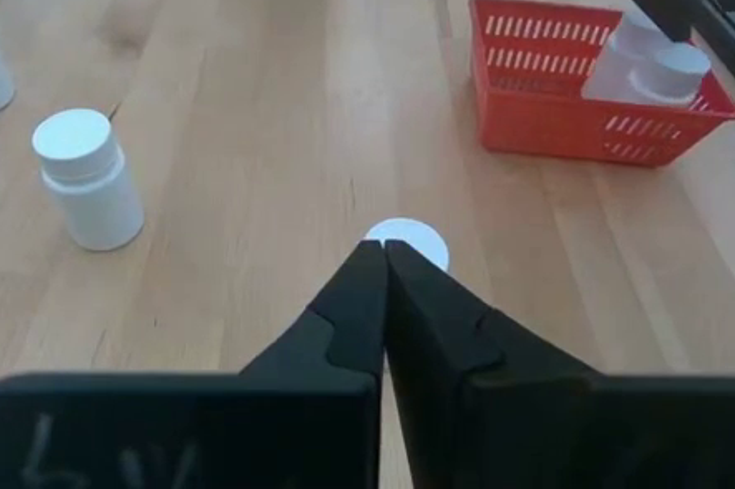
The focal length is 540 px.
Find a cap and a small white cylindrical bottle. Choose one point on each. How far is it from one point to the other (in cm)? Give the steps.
Cap: at (73, 140), depth ≈ 25.7 cm
Small white cylindrical bottle: at (88, 183), depth ≈ 26.2 cm
Offset in the image plane ≈ 2.1 cm
Depth offset = 26.2 - 25.7 = 0.5 cm
Straight-line distance = √(offset in the image plane² + depth offset²) = √(2.1² + 0.5²) = 2.2 cm
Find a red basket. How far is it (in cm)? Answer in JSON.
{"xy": [538, 38], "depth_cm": 40.2}
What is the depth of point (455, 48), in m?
0.454
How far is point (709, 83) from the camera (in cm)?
33.7
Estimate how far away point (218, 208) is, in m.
0.324
